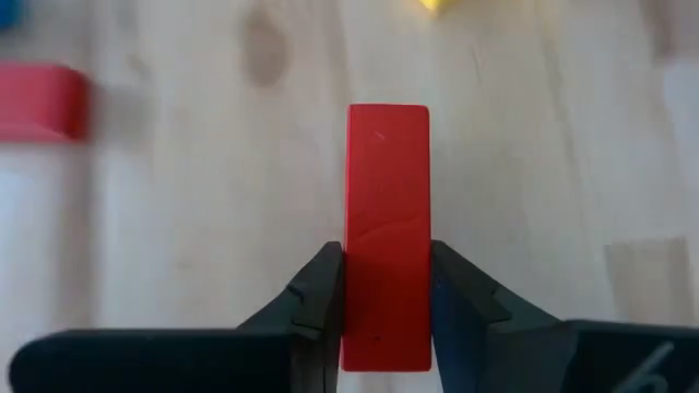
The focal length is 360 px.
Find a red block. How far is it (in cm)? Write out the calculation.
Location: (387, 344)
Opposite edges: (386, 105), (386, 370)
Span in the image = 370 - 105 = 265 px
Real span: about 6.9 cm
Distance = focal length * real span / span in the image = 360 * 6.9 / 265 = 9.4 cm
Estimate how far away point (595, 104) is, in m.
0.142
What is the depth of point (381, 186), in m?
0.094
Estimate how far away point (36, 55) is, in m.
0.141
